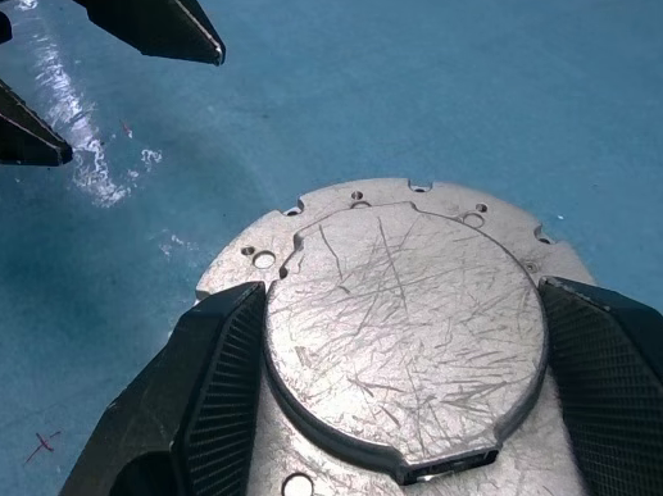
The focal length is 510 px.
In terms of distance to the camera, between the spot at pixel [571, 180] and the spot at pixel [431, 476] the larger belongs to the spot at pixel [571, 180].
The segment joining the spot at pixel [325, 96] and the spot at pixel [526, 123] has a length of 108 millimetres.
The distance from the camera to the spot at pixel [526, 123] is 261 millimetres.
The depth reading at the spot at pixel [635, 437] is 69 millimetres.
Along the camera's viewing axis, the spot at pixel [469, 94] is 276 millimetres out.
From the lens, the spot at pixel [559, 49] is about 309 millimetres away.
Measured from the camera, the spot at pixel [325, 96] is 274 millimetres away.
